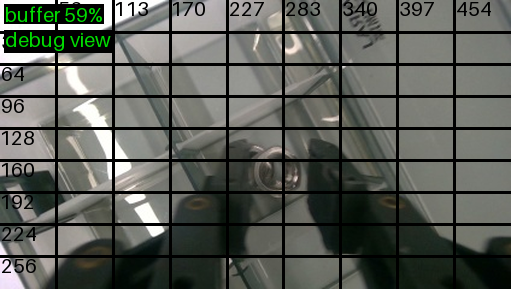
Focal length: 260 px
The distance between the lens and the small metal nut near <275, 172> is 12.4 centimeters.
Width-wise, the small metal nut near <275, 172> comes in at 2.2 centimeters.
